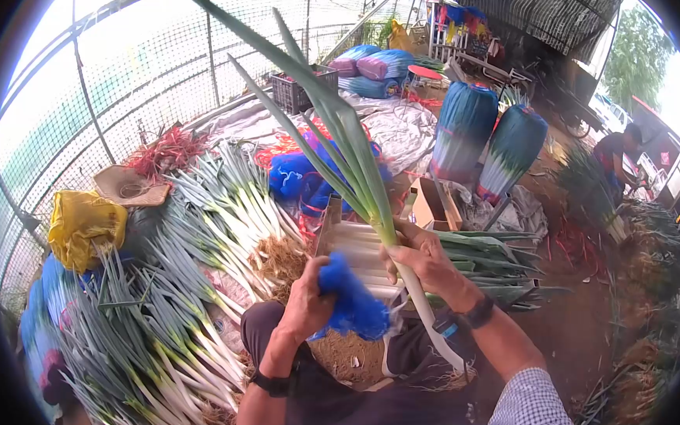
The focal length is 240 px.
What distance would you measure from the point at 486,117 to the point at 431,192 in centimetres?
55.7

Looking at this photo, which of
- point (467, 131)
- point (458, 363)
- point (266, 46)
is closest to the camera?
point (266, 46)

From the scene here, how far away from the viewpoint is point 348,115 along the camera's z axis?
0.305m

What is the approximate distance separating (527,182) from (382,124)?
4.521 ft

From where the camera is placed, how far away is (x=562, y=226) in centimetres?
127.7

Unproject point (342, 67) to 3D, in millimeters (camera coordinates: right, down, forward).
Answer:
(14, -1434, 2055)

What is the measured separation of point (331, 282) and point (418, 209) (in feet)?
2.525

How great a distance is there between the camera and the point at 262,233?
3.146ft

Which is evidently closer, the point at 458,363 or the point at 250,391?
the point at 250,391

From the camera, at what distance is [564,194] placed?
1546 millimetres

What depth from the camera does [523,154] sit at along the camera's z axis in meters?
1.026

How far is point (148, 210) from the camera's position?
1067 millimetres

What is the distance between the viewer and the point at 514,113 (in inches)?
39.54

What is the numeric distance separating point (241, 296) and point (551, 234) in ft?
6.354

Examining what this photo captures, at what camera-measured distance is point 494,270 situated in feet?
2.331

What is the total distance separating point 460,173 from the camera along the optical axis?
4.446ft

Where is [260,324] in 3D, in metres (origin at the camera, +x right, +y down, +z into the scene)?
(-0.171, 0.233, 0.447)

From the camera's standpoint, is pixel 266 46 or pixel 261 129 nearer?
pixel 266 46

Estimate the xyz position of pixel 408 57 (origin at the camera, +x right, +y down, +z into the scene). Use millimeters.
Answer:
(699, -1648, 2073)

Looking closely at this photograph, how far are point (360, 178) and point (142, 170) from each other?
1565mm

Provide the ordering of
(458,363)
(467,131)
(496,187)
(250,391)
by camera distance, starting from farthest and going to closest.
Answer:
(496,187)
(467,131)
(458,363)
(250,391)

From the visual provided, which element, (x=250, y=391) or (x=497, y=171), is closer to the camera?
(x=250, y=391)

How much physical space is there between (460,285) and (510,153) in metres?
1.170
